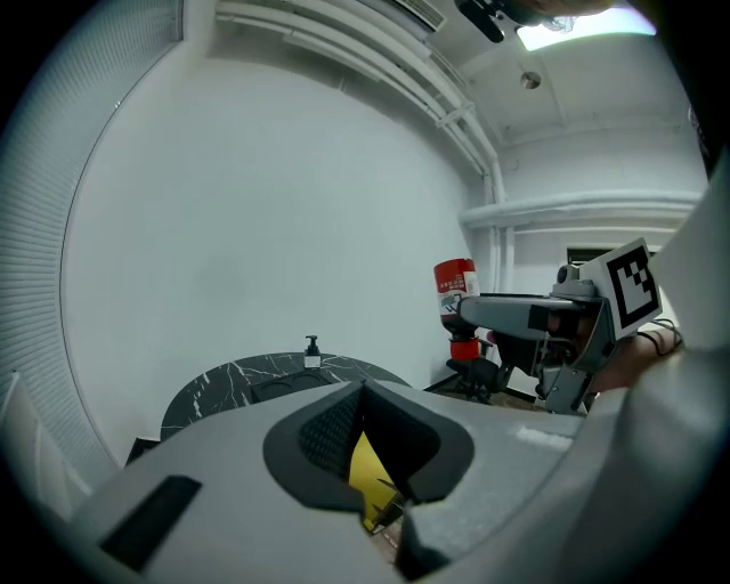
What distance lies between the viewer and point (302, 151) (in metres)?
0.824

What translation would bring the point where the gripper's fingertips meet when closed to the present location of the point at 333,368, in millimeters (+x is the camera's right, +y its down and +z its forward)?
(-148, 289, 614)

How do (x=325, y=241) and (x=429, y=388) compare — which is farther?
(x=429, y=388)

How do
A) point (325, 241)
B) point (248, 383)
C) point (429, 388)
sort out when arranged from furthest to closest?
point (429, 388) → point (325, 241) → point (248, 383)

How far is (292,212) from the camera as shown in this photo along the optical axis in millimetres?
837

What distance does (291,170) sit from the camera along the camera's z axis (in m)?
0.805

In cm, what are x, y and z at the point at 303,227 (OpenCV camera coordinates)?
(-33.4, -35.6, 87.9)

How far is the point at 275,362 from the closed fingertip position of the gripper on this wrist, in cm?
77.6

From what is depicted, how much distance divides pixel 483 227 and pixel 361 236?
5.499ft

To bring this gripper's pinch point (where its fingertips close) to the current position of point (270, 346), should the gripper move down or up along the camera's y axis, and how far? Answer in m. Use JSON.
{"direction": "down", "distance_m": 0.227}

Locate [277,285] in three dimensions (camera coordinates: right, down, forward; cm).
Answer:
(-44.7, -3.4, 82.4)

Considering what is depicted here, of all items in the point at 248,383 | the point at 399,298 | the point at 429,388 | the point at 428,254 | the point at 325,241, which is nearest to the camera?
the point at 248,383

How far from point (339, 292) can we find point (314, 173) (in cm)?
73.3

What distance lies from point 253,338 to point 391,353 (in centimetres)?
96.4

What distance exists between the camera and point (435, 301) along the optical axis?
1567 millimetres

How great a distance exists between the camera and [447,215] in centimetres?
164.9

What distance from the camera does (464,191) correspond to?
1871mm

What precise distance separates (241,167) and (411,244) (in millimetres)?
1254

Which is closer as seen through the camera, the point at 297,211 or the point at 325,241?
the point at 297,211

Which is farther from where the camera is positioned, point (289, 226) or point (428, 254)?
point (428, 254)

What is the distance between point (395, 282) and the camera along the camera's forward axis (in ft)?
4.158

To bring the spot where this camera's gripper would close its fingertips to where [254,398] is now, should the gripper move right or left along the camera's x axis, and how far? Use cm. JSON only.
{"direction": "left", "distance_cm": 29.7}

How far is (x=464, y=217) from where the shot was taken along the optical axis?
1.759m

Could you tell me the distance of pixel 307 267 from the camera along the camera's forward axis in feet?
2.977

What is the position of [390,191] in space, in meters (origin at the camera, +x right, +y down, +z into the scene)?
(0.196, -0.780, 1.203)

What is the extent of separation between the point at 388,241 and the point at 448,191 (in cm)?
118.8

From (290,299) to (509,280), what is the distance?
2.075m
